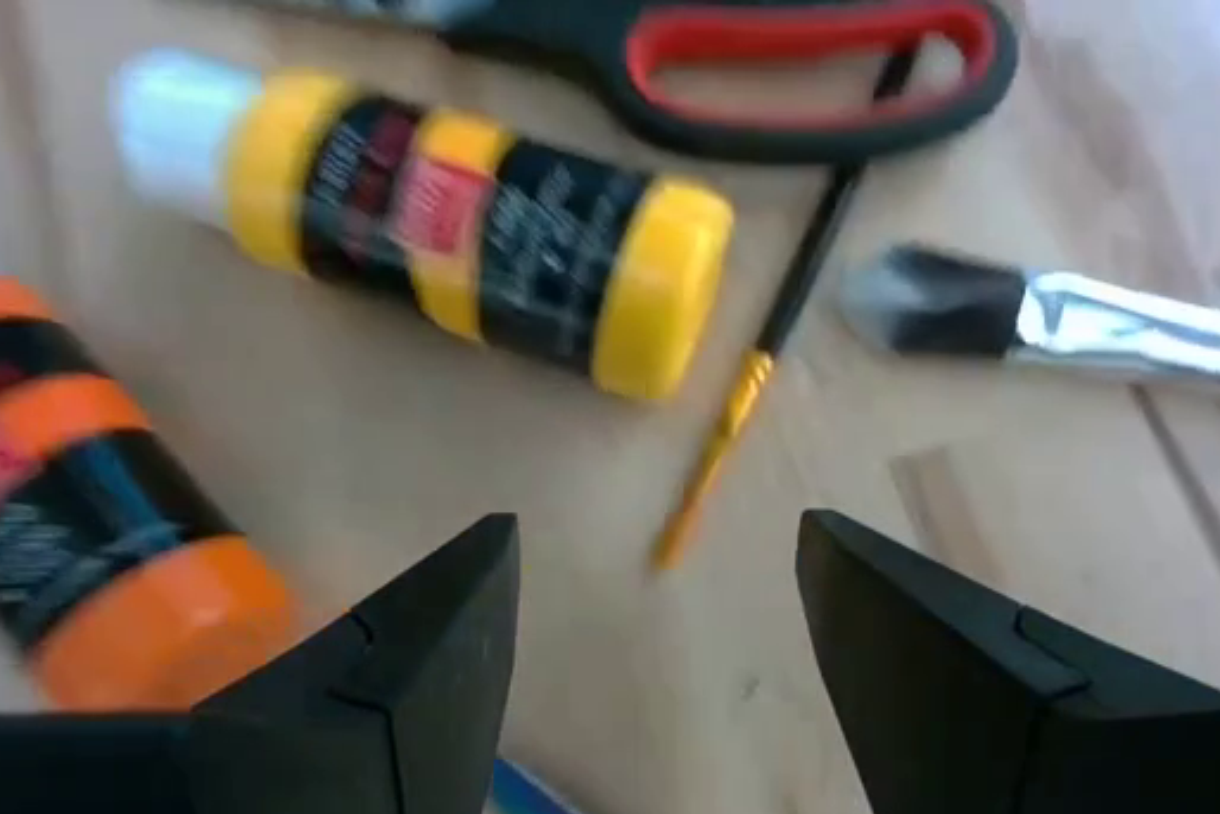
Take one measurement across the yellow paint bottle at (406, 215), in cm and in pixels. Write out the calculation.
True size ~ 2.8 cm
Edges: (384, 290), (439, 110)
Size in the image = sqrt((439 - 384)**2 + (290 - 110)**2) = 188 px
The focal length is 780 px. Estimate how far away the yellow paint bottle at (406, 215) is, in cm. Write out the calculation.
Distance = focal length * true size / size in the image = 780 * 2.8 / 188 = 11.6 cm
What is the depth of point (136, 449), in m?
0.12
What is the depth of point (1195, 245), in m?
0.13
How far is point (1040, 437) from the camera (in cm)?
12.9
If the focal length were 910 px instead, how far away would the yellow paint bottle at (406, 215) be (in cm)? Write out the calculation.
Distance = focal length * true size / size in the image = 910 * 2.8 / 188 = 13.6 cm
